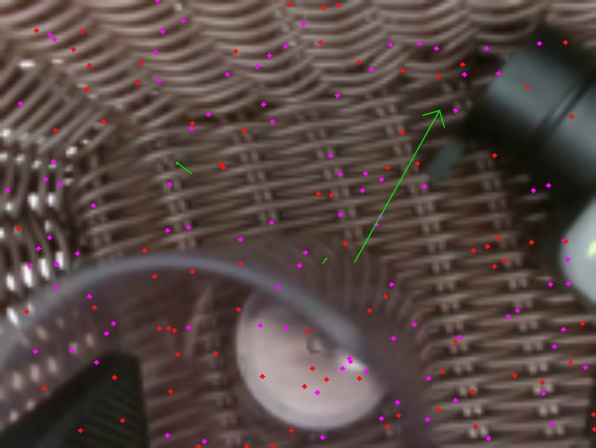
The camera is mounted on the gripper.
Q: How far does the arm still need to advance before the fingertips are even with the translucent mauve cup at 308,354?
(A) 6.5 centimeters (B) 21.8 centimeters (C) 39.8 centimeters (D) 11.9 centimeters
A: A
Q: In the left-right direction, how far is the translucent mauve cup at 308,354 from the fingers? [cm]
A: Left 1.4 centimeters
